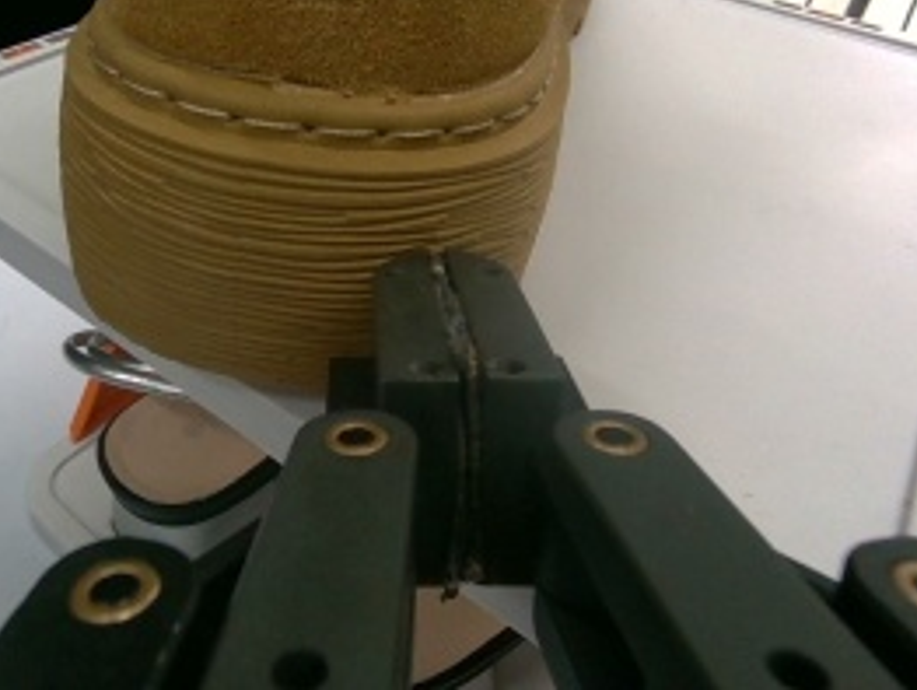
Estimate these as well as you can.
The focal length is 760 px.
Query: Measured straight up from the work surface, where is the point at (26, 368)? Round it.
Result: About 0.00 m
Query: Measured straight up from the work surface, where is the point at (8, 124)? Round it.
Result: About 0.17 m
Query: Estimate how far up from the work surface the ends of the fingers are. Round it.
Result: About 0.19 m
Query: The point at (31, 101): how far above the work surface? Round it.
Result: About 0.17 m
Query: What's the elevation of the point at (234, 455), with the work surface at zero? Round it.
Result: About 0.06 m
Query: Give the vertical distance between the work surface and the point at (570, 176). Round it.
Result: About 0.17 m
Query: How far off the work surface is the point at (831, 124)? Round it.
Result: About 0.18 m
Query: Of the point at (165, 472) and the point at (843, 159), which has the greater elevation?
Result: The point at (843, 159)
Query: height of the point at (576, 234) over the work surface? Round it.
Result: About 0.17 m
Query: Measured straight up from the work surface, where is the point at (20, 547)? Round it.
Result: About 0.00 m
